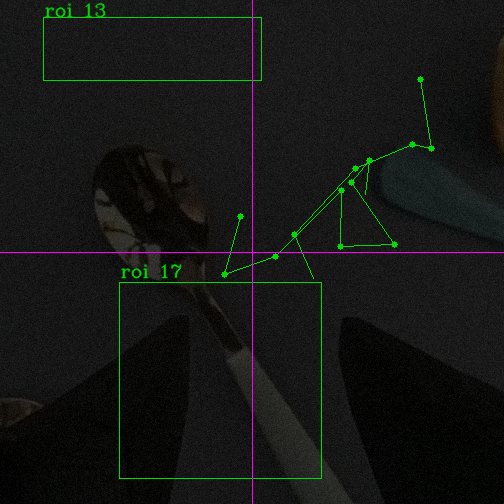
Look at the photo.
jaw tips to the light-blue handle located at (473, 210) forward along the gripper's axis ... 5 cm
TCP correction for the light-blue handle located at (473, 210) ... 7 cm to the right / 2 cm up
